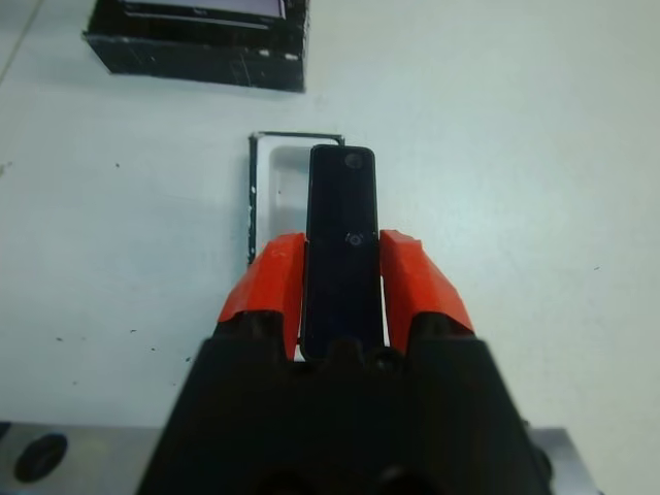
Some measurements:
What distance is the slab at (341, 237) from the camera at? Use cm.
About 11.8 centimeters.
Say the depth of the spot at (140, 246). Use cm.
About 16.1 centimeters.
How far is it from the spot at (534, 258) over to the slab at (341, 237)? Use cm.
About 13.9 centimeters.
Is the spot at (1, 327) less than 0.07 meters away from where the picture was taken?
No.
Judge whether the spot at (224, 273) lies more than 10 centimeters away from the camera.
Yes.
